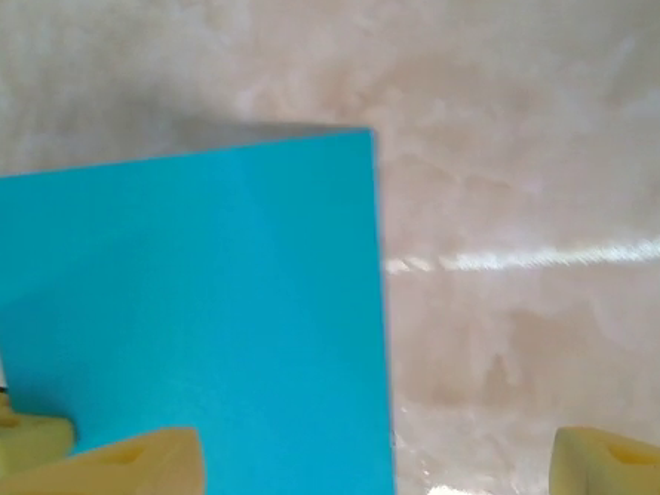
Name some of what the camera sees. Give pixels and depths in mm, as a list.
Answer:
- sheet [196, 332]: 282 mm

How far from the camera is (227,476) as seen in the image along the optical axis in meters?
0.292

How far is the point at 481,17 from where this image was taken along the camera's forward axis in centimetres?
20.2

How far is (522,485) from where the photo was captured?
0.199m

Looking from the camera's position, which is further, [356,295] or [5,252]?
[5,252]

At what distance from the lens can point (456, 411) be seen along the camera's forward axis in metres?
0.216

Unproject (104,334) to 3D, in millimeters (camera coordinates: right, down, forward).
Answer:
(-104, 40, 280)

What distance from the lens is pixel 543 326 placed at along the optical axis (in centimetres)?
19.2

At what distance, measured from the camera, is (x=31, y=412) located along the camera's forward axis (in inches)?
11.24

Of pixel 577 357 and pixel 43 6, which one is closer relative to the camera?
pixel 577 357

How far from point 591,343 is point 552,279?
0.024 metres

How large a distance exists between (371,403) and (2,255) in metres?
0.179

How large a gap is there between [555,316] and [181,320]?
6.75 inches

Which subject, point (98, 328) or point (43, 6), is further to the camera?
point (43, 6)

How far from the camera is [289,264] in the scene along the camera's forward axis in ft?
0.882

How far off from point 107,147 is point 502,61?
0.867ft

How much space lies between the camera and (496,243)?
20.2 cm

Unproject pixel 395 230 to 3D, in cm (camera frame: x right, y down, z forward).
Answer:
(2.6, -0.7, 23.1)
